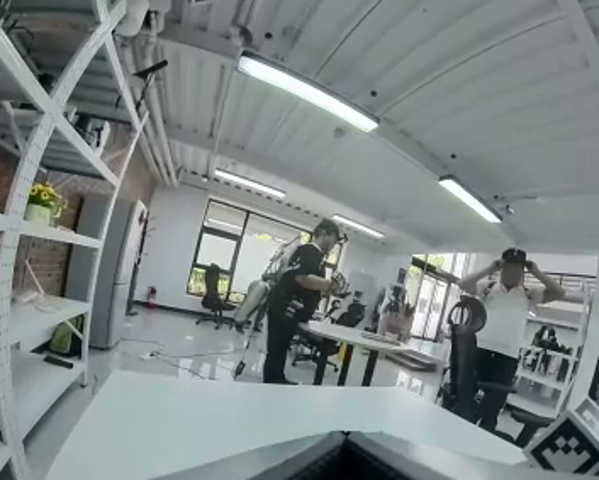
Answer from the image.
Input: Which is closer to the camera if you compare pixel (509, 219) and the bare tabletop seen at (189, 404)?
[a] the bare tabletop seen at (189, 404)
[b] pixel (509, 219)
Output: [a] the bare tabletop seen at (189, 404)
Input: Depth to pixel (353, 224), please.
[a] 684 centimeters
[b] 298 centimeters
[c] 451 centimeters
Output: [c] 451 centimeters
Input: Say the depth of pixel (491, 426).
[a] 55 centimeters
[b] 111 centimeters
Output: [b] 111 centimeters
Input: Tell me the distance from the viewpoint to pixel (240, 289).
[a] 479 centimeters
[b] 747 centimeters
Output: [a] 479 centimeters
